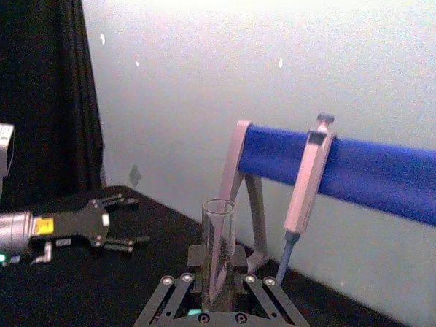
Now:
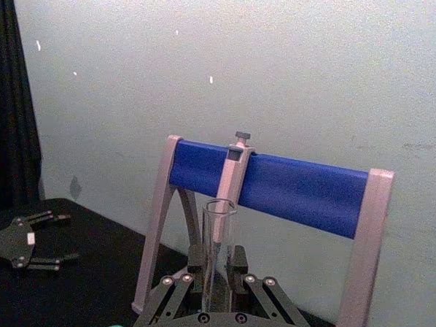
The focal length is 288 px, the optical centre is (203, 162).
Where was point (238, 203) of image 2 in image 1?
[318, 190]
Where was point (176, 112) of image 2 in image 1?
[240, 99]
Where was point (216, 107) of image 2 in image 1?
[285, 92]
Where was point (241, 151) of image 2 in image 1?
[325, 135]
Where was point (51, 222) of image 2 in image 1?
[122, 205]
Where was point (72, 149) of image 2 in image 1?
[133, 138]
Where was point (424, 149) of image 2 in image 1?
out of view
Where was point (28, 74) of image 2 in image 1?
[92, 68]
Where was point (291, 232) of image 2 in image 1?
[368, 223]
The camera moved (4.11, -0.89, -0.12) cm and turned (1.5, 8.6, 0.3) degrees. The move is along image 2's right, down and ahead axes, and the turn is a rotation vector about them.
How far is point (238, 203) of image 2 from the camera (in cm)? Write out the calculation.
Match in image 1: (318, 190)
Lens distortion: small
Corrected for the turn = (318, 190) rotated by (-1.5, -8.6, -0.3) degrees = (271, 196)
Disparity in x = 271 - 238 = 33 px
Pixels from centre = 271 - 203 = 68 px
Depth = (focal length * move right - pixels from centre * move ahead) / disparity = (288 * 4.11 - 68 * (-0.12)) / 33 = (1183.68 - (-8.16)) / 33 = 1191.84 / 33 = 36.1 cm
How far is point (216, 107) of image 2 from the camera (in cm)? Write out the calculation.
Match in image 1: (285, 92)
Lens distortion: small
Corrected for the turn = (285, 92) rotated by (-1.5, -8.6, -0.3) degrees = (239, 102)
Disparity in x = 239 - 216 = 23 px
Pixels from centre = 239 - 203 = 36 px
Depth = (focal length * move right - pixels from centre * move ahead) / disparity = (288 * 4.11 - 36 * (-0.12)) / 23 = (1183.68 - (-4.32)) / 23 = 1188 / 23 = 51.7 cm
